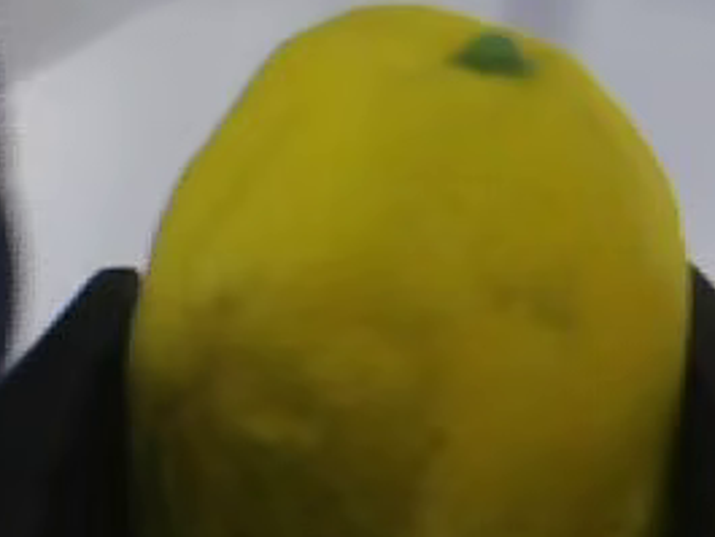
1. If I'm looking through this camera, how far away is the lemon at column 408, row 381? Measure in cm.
approximately 9.5 cm
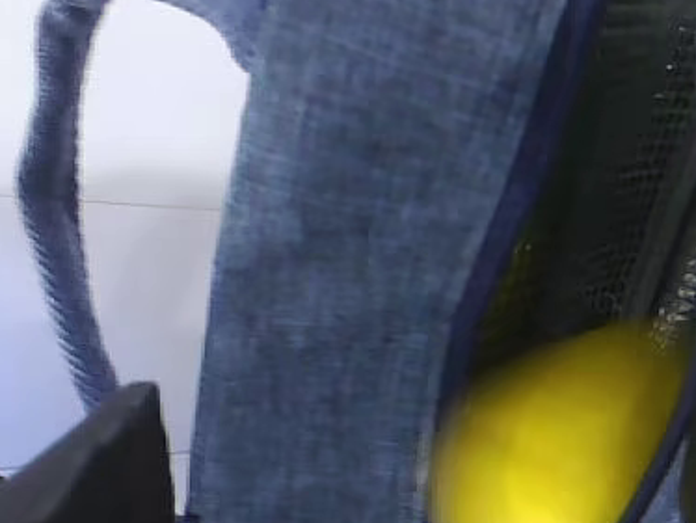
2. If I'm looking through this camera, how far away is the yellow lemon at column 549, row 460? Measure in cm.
approximately 12.5 cm
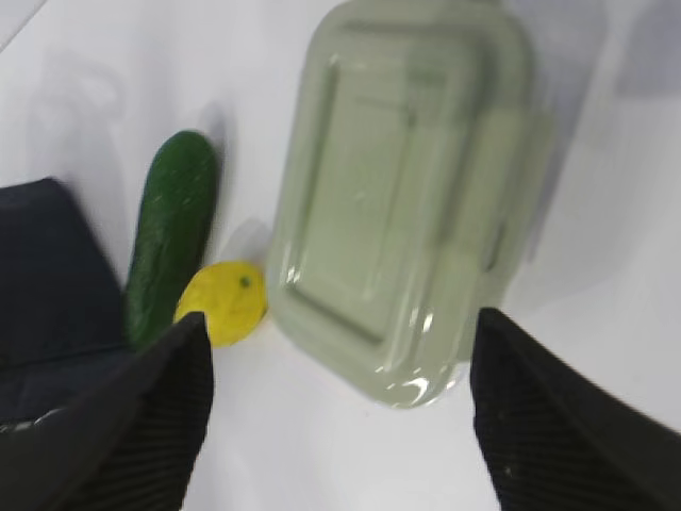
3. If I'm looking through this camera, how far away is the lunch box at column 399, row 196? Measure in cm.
approximately 18.4 cm
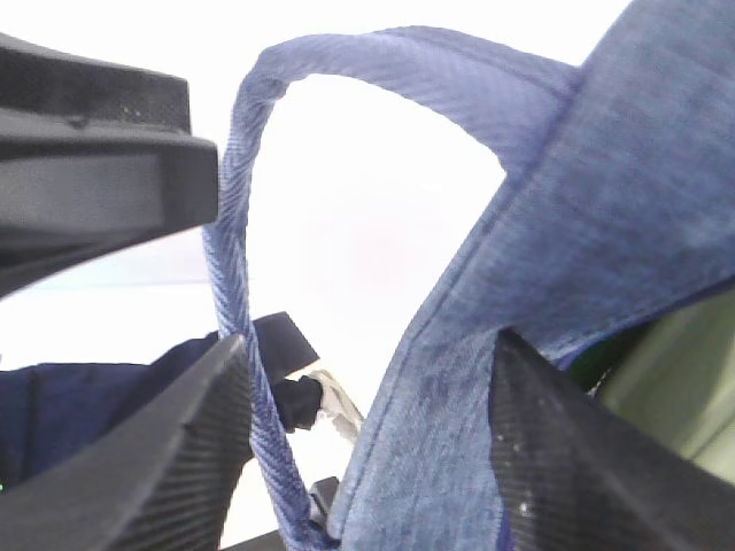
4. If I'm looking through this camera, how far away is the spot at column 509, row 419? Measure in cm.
approximately 10.2 cm
